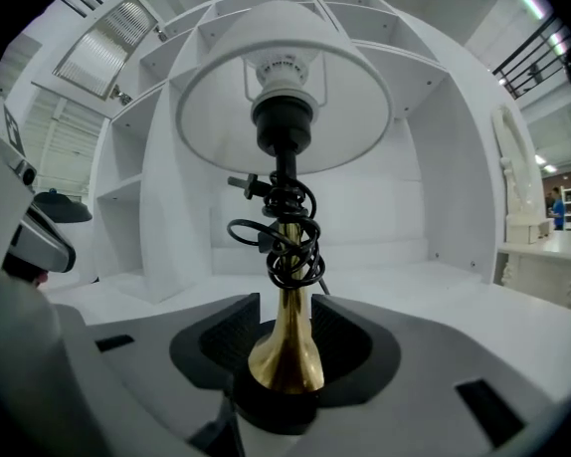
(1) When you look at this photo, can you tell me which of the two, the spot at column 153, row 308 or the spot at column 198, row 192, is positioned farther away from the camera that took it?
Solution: The spot at column 198, row 192.
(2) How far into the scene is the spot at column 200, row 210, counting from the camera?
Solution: ~40.9 cm.
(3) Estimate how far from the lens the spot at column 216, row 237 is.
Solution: ~48.8 cm.
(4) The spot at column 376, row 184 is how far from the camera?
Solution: ~42.8 cm.
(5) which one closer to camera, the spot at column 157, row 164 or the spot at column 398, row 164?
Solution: The spot at column 157, row 164.
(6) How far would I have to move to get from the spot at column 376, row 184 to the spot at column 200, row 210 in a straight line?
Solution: ~54.9 cm.
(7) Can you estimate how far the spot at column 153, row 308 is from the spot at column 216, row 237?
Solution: ~29.9 cm.
